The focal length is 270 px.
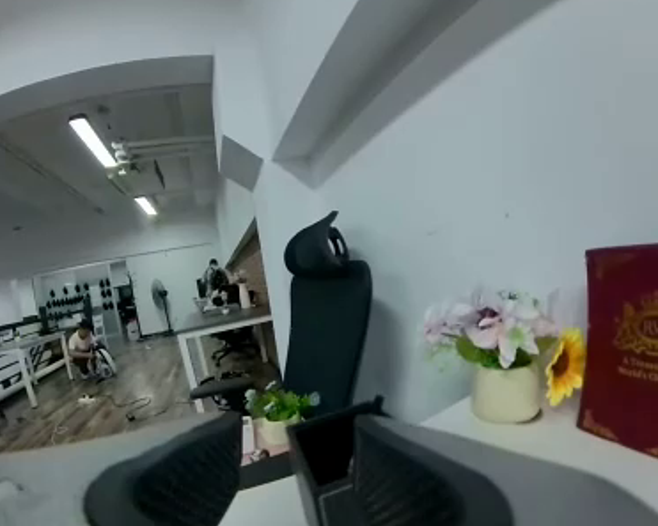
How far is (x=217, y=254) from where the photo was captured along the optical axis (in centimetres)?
447.7

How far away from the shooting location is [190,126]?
294.2 centimetres

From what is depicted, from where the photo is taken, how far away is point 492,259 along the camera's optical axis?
1.476ft

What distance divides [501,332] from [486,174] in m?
0.283

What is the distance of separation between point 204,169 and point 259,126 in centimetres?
362.1

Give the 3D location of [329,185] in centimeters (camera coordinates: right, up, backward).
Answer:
(0.3, 28.8, -97.6)

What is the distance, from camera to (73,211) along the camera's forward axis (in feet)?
12.016

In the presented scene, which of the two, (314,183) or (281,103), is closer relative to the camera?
(281,103)

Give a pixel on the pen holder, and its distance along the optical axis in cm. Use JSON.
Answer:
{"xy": [334, 516], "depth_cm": 12.6}

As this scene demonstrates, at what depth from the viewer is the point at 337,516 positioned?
12.6 centimetres

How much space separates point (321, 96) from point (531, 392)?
2.628 ft

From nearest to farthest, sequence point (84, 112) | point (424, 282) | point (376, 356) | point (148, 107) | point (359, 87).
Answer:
1. point (424, 282)
2. point (359, 87)
3. point (376, 356)
4. point (84, 112)
5. point (148, 107)

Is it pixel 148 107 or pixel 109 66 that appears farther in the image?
pixel 148 107

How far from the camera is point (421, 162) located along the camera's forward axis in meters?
0.569

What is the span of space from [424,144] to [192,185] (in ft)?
15.356

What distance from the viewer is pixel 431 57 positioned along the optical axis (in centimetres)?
47.3

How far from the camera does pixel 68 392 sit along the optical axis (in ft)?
7.170

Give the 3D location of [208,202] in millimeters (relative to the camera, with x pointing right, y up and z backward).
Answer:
(-2177, 1132, -4557)
